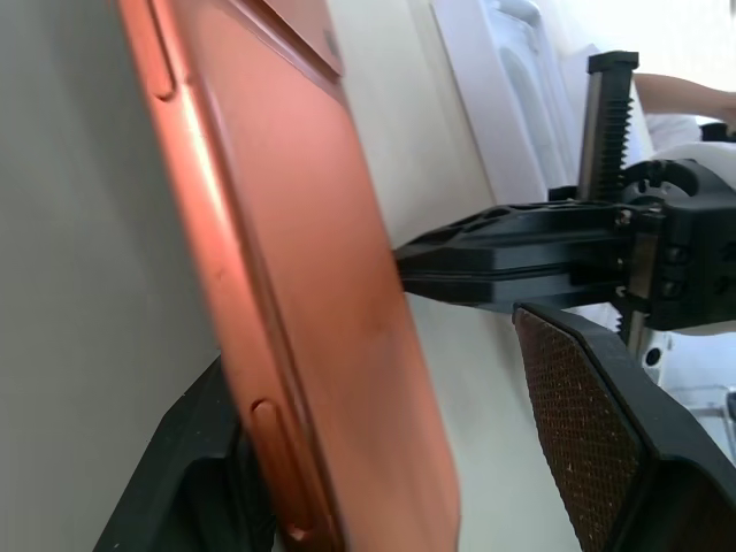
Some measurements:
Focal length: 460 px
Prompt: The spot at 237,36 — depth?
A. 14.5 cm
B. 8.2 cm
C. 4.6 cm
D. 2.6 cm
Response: B.

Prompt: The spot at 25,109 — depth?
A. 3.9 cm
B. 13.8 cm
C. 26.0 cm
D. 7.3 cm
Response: D.

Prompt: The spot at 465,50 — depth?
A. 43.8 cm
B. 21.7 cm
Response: B.

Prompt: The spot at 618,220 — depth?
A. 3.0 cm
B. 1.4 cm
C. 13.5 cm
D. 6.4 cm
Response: C.

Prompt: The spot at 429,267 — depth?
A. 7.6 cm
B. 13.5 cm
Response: B.

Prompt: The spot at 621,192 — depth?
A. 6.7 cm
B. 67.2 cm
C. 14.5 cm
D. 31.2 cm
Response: C.

